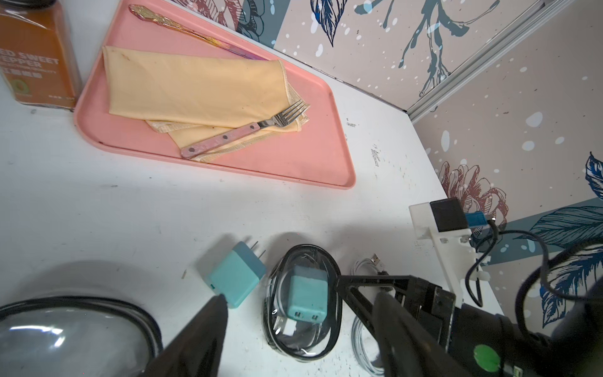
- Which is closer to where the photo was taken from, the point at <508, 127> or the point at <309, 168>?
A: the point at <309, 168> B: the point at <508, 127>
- A
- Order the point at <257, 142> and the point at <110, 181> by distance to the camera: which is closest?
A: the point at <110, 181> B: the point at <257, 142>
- A
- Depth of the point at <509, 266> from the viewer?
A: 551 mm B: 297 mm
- A
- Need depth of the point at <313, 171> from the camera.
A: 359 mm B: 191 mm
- A
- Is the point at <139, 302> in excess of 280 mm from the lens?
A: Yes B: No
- B
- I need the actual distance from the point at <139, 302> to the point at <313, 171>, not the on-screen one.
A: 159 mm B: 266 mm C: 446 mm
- B
